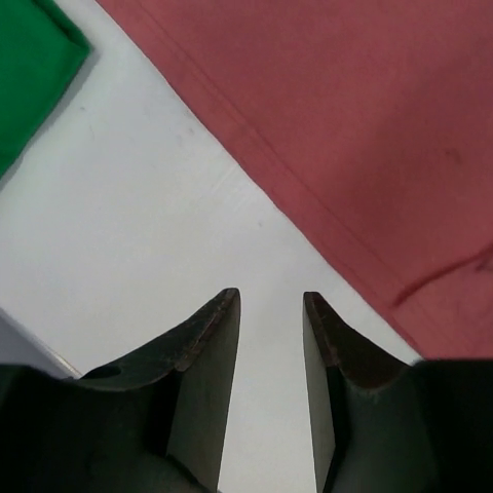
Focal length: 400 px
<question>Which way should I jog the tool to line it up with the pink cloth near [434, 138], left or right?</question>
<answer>Right</answer>
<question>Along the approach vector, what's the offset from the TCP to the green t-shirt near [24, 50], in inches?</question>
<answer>7.4 in</answer>
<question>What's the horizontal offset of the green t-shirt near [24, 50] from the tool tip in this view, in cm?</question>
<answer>Left: 16.9 cm</answer>
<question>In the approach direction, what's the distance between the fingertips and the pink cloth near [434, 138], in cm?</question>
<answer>13.8 cm</answer>
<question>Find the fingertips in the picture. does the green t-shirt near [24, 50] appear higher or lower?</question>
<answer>Higher</answer>
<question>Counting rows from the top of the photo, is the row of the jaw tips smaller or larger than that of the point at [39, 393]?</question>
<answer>Smaller</answer>
